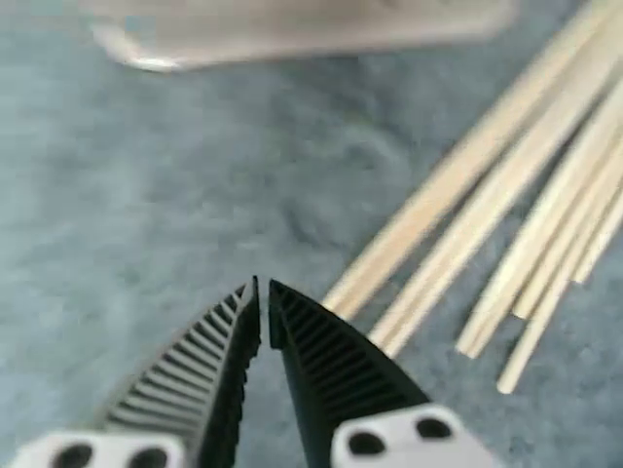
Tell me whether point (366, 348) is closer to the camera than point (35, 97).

Yes.

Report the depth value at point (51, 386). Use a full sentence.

Seen from the camera, point (51, 386) lies at a depth of 6.5 inches.

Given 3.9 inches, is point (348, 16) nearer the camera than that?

No.

